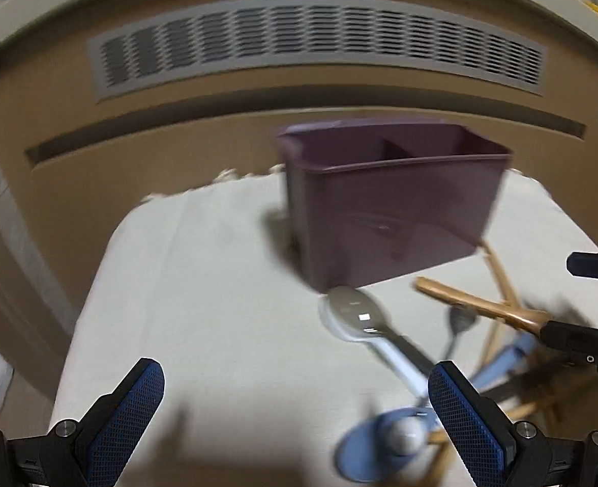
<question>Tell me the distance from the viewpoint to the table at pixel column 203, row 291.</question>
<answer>23.4 cm</answer>
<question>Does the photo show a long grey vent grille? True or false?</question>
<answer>true</answer>
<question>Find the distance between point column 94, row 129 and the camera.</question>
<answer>29.4 cm</answer>
